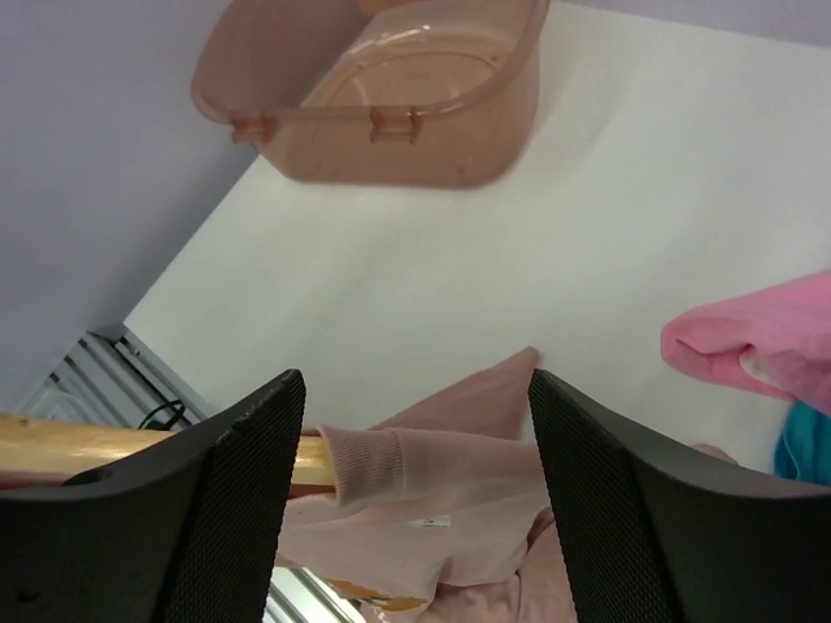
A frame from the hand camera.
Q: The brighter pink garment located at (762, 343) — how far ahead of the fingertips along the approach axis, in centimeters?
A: 15.4 centimeters
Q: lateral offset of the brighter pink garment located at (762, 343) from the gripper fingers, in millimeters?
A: 268 millimeters to the right
